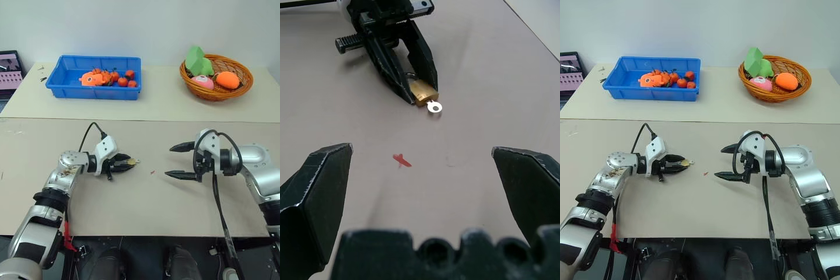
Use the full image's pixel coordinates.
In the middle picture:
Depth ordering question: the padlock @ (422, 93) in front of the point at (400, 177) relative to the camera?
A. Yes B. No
B

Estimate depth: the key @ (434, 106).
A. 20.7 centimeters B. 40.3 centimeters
A

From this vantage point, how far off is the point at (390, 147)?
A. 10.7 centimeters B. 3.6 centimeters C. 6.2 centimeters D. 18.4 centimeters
D

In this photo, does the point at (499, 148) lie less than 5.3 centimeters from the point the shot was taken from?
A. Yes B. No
B

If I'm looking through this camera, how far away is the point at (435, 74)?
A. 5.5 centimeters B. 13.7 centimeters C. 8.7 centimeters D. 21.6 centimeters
D

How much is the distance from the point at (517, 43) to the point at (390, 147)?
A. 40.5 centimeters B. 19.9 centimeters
B

